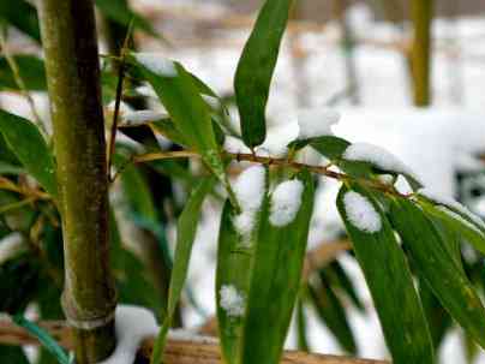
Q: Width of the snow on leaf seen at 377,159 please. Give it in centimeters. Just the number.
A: 1.1
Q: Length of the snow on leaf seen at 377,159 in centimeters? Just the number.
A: 4.0
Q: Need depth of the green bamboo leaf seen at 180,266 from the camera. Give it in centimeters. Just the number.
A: 52.4
